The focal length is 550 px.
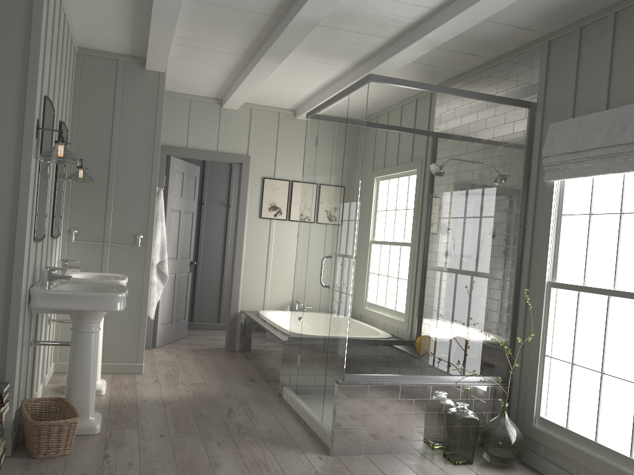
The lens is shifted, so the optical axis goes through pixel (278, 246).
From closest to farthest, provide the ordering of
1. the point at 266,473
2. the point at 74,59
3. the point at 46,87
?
the point at 266,473, the point at 46,87, the point at 74,59

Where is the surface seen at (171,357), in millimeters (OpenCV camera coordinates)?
(-1098, 1141, 5613)

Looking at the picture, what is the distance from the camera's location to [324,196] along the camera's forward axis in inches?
157

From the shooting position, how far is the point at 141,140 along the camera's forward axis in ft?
15.8

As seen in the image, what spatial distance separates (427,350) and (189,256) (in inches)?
148

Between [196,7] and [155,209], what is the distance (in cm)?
194

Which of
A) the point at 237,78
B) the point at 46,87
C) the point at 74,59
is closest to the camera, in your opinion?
the point at 46,87

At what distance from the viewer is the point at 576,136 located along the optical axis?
3.23 meters

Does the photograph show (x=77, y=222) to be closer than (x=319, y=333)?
No

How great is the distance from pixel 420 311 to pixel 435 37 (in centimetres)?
177

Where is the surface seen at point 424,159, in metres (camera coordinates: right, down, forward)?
(0.93, -0.55, 3.49)

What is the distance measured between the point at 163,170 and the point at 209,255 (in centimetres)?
180

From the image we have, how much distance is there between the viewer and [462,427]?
335 centimetres

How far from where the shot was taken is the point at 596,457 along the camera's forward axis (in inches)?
117

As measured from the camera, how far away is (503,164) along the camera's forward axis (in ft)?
12.0

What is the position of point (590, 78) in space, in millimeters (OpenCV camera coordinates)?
(1843, -987, 3228)

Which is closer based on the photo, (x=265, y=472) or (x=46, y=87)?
(x=265, y=472)

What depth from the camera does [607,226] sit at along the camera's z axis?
3.10 meters

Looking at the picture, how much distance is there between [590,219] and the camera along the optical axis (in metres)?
3.21

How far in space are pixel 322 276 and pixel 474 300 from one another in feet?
3.34

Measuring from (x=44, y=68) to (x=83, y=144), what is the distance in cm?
162

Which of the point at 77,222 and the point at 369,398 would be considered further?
the point at 77,222

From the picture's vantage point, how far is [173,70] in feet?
16.7
